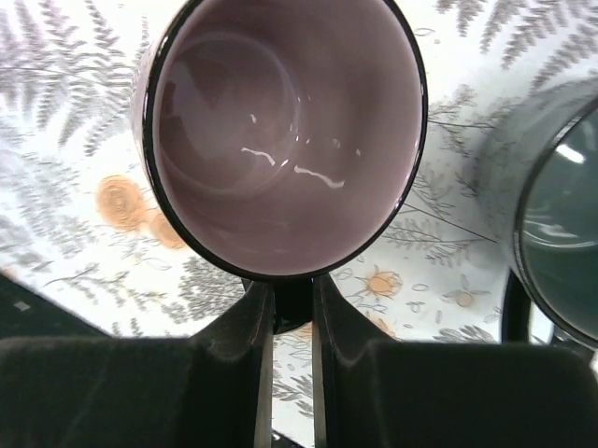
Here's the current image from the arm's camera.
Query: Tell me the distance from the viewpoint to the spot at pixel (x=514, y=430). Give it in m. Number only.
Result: 0.029
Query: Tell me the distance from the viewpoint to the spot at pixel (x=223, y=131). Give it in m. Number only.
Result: 0.160
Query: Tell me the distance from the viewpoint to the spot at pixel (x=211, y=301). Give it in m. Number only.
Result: 0.258
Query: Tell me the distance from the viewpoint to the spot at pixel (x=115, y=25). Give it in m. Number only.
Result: 0.215
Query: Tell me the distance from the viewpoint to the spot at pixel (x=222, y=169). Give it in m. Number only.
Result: 0.162
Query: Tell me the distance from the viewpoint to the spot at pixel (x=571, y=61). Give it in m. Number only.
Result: 0.166
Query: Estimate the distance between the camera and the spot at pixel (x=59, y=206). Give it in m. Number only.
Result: 0.268
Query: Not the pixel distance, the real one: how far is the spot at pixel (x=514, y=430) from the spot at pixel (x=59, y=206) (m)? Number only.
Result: 0.309
